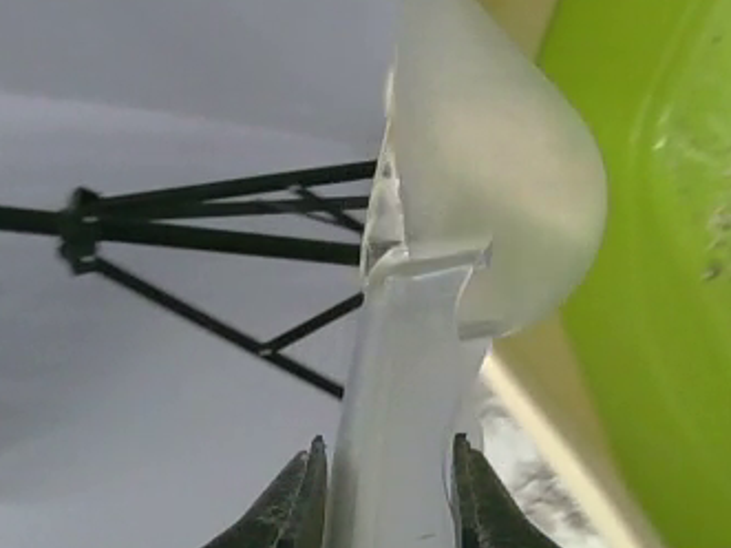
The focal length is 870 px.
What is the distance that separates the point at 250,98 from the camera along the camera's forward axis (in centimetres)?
87.0

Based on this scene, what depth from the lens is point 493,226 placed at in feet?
0.558

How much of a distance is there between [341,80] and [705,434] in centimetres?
57.1

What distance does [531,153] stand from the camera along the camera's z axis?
6.80 inches

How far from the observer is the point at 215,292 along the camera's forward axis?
841 mm

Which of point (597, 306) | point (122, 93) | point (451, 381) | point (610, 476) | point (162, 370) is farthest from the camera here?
point (122, 93)

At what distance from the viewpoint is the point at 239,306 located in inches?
33.25

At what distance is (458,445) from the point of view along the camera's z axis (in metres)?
0.140

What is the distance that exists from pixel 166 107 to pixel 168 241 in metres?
0.237

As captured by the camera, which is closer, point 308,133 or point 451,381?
point 451,381

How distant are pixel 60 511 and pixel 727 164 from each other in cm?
60.0

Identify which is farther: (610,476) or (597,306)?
(597,306)

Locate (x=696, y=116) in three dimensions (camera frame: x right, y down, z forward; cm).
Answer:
(16.7, -7.9, 43.5)

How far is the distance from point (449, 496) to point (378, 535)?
0.013 m

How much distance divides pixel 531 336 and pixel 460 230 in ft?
0.644

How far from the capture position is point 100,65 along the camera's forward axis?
819 mm

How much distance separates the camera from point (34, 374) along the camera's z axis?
77.0 cm

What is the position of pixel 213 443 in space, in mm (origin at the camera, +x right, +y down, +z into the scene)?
(-139, 155, 794)

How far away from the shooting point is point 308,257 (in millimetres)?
718

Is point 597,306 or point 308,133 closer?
point 597,306

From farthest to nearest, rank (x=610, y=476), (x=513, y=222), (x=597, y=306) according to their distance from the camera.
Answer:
(x=597, y=306) > (x=610, y=476) > (x=513, y=222)

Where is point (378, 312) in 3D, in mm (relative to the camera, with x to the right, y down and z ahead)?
(3, 7, 159)

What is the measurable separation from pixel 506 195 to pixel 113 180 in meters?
0.698
